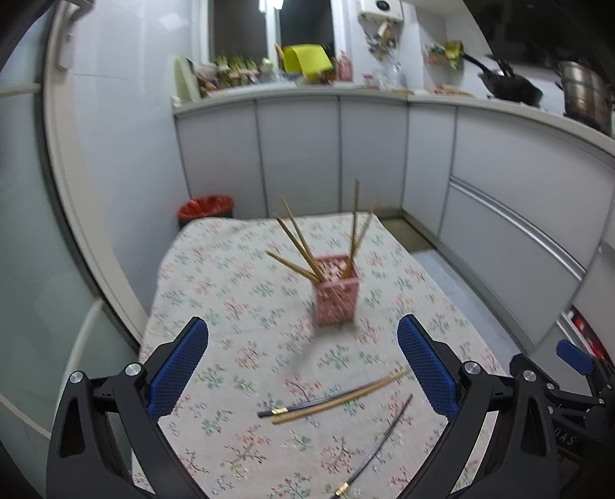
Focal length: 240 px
1. does the point at (211,368) sit further than 20 inches away from the lens
Return a boolean.
False
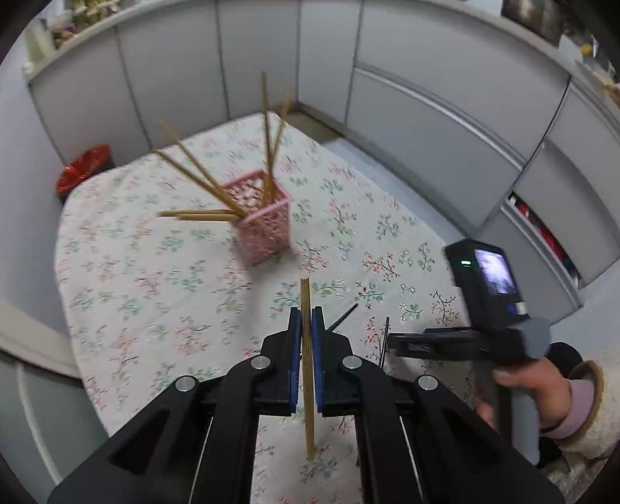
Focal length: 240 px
2. does the point at (308,273) sit further than 10 inches away from the lens
Return a boolean.
True
